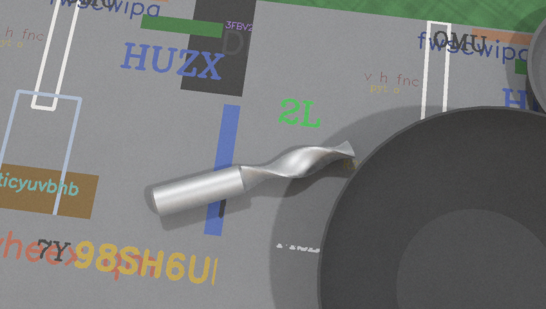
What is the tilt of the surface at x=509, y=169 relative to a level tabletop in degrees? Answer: 38 deg.
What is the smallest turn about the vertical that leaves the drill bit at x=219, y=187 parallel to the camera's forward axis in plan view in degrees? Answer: 72 deg.
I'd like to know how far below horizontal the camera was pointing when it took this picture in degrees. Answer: 74 deg.
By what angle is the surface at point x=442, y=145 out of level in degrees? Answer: 45 deg.
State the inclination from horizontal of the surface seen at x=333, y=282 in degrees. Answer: 49 deg.
